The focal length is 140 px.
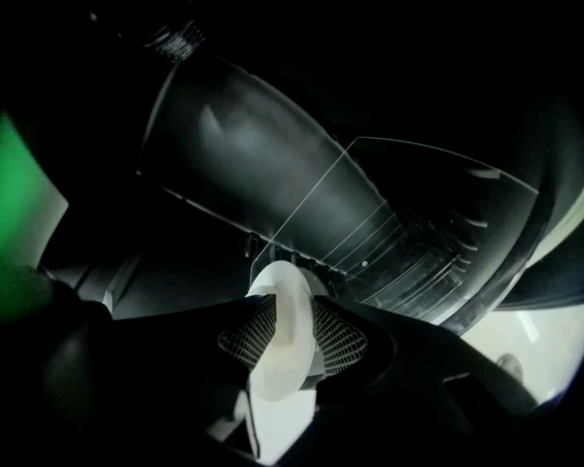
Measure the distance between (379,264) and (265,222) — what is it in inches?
17.71

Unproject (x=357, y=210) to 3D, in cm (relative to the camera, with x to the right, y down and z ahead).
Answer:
(17.3, -5.7, 35.2)

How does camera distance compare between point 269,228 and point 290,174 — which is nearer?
point 290,174

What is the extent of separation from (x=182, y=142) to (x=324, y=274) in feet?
1.722

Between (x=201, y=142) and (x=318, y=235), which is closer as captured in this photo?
(x=201, y=142)

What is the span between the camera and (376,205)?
35.2cm

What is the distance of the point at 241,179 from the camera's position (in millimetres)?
264

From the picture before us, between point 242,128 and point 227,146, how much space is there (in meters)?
0.044

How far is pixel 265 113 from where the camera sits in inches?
7.73

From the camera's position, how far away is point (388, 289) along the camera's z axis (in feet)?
1.391

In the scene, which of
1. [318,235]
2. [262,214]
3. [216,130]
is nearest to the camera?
[216,130]

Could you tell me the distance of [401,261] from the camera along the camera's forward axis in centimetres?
41.3

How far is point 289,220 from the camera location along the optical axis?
1.129ft

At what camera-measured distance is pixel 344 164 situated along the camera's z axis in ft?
0.899

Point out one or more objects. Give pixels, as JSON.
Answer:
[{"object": "plate", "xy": [290, 306]}]

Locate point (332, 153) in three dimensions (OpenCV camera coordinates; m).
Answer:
(0.081, -0.160, 0.257)

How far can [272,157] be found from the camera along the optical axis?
0.248 metres

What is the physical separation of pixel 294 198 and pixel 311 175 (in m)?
0.064
